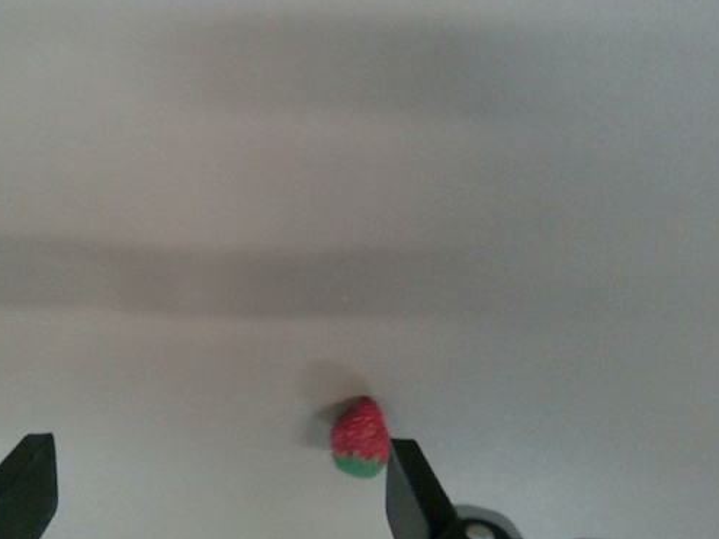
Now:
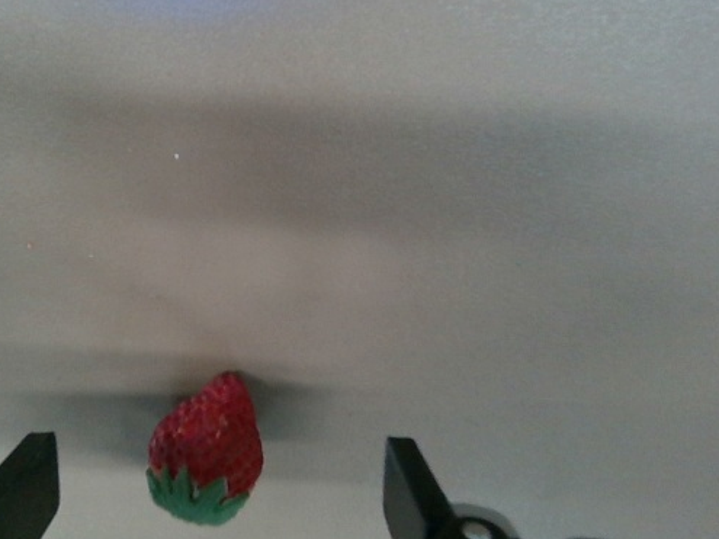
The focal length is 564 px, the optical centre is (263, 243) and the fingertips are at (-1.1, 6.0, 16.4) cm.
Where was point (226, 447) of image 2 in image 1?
[377, 442]
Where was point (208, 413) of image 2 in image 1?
[364, 424]
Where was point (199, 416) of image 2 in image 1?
[360, 426]
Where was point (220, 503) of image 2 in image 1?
[374, 467]
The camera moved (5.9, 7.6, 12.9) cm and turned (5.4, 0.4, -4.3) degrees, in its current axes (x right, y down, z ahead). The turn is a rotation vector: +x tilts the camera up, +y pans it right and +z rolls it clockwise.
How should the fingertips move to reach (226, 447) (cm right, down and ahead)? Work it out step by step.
Match in image 1: (377, 442)
Lens distortion: small
Corrected for the turn = (377, 442) rotated by (-5.4, -0.4, 4.3) degrees = (359, 512)
Parallax in x = 359 − 226 = 133 px
Pixels from centre = 359 − 263 = 96 px
Depth = (focal length × move right − pixels from centre × move ahead) / parallax = (564 × 5.9 − 96 × 12.9) / 133 = (3327.6 − 1238.4) / 133 = 2089.2 / 133 = 15.7 cm
Right of the camera = (x − centre x) × depth / focal length = (226 − 263) × 15.7 / 564 = -1.0 cm
Down from the camera = (y − centre y) × depth / focal length = (447 − 243) × 15.7 / 564 = 5.7 cm
From the fingertips = (right, down, depth) − fingertips = (-1.0, 5.7, 15.7) − (-1.1, 6.0, 16.4) = (0.1, -0.3, -0.7) cm
Between the fingers? yes
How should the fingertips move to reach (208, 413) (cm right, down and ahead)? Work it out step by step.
Match in image 1: (364, 424)
Lens distortion: small
Corrected for the turn = (364, 424) rotated by (-5.4, -0.4, 4.3) degrees = (347, 492)
Parallax in x = 347 − 208 = 139 px
Pixels from centre = 347 − 263 = 84 px
Depth = (focal length × move right − pixels from centre × move ahead) / parallax = (564 × 5.9 − 84 × 12.9) / 139 = (3327.6 − 1083.6) / 139 = 2244 / 139 = 16.1 cm
Right of the camera = (x − centre x) × depth / focal length = (208 − 263) × 16.1 / 564 = -1.6 cm
Down from the camera = (y − centre y) × depth / focal length = (413 − 243) × 16.1 / 564 = 4.9 cm
From the fingertips = (right, down, depth) − fingertips = (-1.6, 4.9, 16.1) − (-1.1, 6.0, 16.4) = (-0.5, -1.1, -0.3) cm
Between the fingers? maybe
